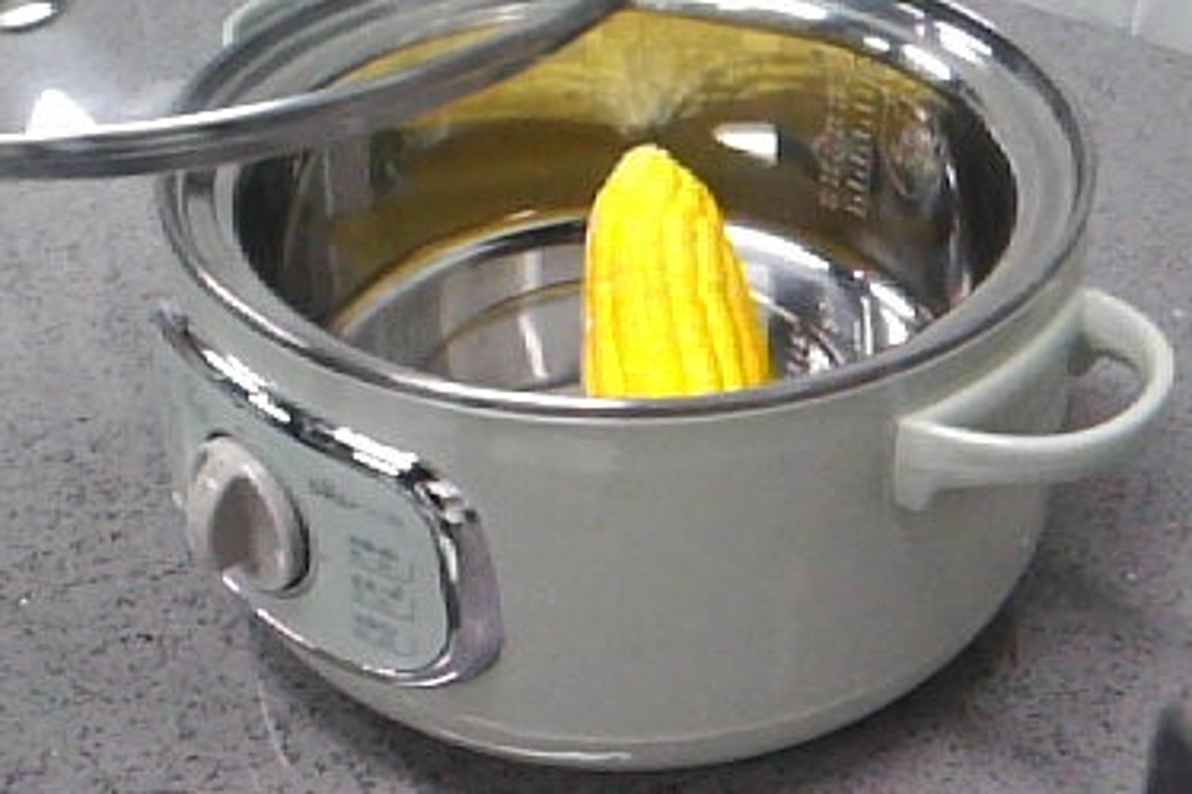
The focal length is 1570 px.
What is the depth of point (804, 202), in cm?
50.1
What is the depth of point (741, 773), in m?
0.419
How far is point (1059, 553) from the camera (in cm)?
48.3
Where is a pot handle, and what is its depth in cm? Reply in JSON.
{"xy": [944, 454], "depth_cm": 33.7}
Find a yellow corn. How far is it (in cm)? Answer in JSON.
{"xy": [674, 326], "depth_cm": 41.2}
